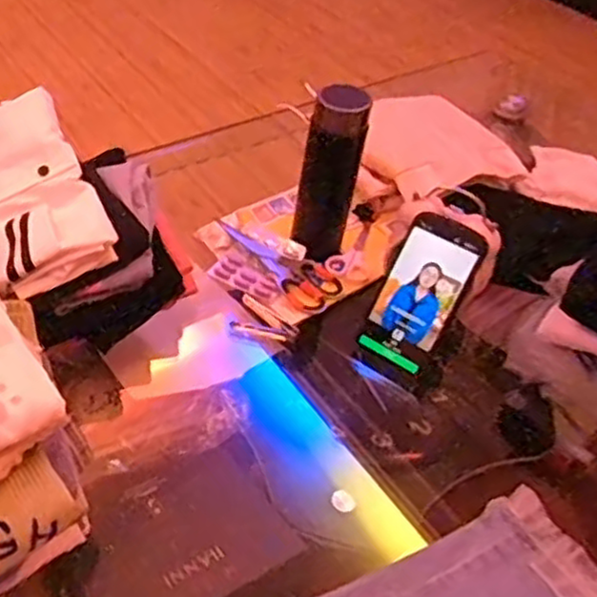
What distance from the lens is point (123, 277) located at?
2.332 feet

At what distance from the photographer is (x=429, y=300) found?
0.769 m

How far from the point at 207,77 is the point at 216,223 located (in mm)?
1205

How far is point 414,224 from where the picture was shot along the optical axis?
77.7 centimetres

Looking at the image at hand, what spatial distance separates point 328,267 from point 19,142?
388 millimetres

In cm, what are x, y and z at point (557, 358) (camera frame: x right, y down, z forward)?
(25.6, 5.6, 79.2)

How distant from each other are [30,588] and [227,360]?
0.309m

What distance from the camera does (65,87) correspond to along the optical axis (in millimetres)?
1996

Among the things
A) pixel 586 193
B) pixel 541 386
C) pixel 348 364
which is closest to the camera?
pixel 541 386

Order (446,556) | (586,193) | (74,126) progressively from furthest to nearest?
1. (74,126)
2. (586,193)
3. (446,556)

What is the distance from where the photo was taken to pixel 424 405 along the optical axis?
2.968 ft

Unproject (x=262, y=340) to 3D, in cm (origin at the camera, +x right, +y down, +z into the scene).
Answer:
(-4.4, 4.6, 83.7)

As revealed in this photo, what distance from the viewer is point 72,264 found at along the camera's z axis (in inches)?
25.94

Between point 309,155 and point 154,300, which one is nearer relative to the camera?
point 154,300

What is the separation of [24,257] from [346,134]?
373mm

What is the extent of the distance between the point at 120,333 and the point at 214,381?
15.0 centimetres

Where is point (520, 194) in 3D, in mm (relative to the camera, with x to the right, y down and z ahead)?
(287, -142, 1005)

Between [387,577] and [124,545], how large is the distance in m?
0.269

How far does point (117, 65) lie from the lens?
2.046 meters

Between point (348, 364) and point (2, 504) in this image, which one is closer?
point (2, 504)

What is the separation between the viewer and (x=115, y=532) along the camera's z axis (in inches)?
29.15

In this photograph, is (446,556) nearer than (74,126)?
Yes

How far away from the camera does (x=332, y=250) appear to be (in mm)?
885
